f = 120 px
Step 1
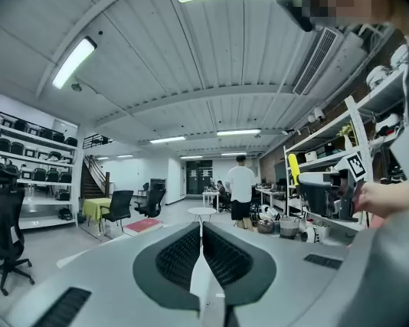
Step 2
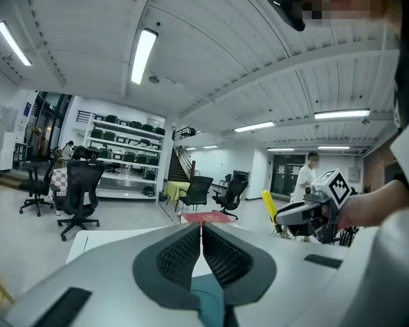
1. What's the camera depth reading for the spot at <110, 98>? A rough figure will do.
Maybe 2.4 m.
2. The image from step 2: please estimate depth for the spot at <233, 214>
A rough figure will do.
I'd estimate 3.2 m.
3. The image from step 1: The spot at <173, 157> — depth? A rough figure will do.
The camera is 5.7 m from the spot at <173, 157>.
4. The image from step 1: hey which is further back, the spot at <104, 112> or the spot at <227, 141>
I'd go with the spot at <227, 141>.
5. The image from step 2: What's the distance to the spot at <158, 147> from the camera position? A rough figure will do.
Roughly 3.2 m from the viewpoint.
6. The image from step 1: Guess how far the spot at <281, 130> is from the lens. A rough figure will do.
Maybe 3.6 m.
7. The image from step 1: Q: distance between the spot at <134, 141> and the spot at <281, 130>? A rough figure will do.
The distance is about 5.7 m.
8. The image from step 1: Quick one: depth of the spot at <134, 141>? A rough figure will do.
4.4 m.
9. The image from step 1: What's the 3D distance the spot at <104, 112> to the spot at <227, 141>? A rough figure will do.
That's roughly 4.5 m.
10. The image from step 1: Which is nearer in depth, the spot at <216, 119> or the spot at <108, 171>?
That would be the spot at <216, 119>.
